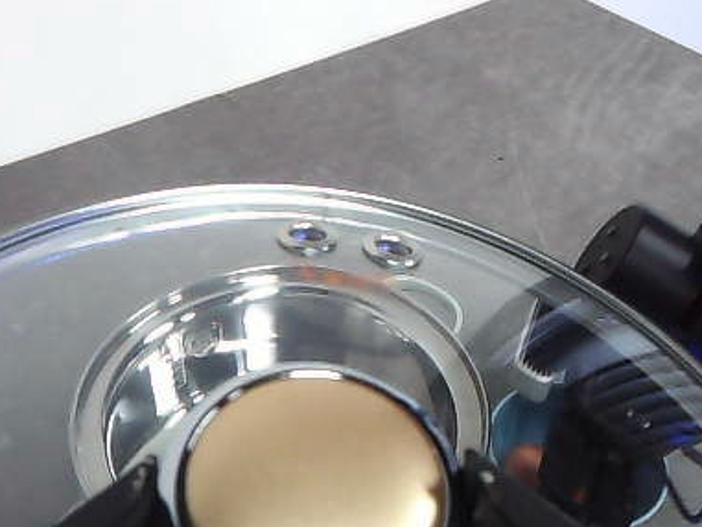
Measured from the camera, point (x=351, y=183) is 88 centimetres away.
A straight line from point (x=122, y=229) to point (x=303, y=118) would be 79 centimetres long.
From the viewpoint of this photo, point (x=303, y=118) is 97 centimetres away.
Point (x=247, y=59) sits 102 centimetres from the camera.
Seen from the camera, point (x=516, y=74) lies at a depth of 106 centimetres.
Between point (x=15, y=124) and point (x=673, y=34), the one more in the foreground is point (x=15, y=124).
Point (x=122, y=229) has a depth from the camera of 21 centimetres.
